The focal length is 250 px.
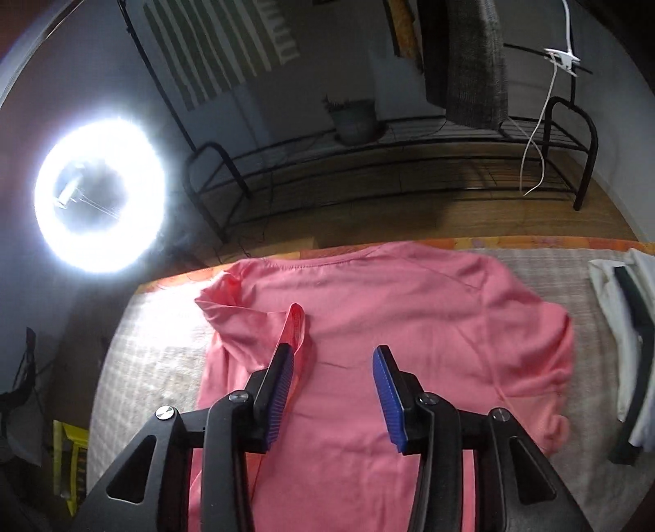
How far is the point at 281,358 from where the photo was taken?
0.106 metres

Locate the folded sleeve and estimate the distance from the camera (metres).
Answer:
(296, 327), 0.245 metres

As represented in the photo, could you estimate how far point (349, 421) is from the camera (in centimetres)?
18.2

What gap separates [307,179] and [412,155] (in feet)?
1.526

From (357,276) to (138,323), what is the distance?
0.414 metres

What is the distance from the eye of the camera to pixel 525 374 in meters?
0.147

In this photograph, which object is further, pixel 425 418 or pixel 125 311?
pixel 125 311

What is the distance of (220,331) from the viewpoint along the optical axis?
251 millimetres

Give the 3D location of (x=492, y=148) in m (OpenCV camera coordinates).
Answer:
(0.737, -0.609, 0.828)

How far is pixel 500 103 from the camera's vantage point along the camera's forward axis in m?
0.370

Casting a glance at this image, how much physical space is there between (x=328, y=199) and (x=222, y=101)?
764 mm

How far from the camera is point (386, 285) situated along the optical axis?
0.244 metres

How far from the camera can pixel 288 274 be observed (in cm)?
29.4

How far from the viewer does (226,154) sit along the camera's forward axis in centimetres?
91.4

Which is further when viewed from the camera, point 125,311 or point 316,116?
point 316,116

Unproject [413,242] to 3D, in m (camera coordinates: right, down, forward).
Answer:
(0.091, -0.044, 0.257)

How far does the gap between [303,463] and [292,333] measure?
0.125 m

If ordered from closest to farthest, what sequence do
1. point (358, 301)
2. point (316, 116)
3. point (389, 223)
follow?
point (358, 301) < point (389, 223) < point (316, 116)
